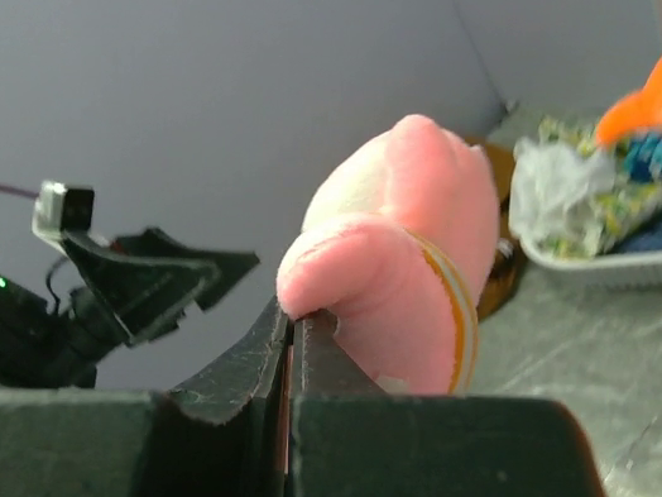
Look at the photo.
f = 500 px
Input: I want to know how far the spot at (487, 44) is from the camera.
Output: About 35.8in
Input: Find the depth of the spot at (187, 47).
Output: About 27.0in
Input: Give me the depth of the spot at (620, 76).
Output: About 30.1in
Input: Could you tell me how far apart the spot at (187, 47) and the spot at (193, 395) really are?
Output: About 27.8in
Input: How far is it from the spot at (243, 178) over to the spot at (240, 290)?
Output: About 7.7in
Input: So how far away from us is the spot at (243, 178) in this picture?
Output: About 31.2in
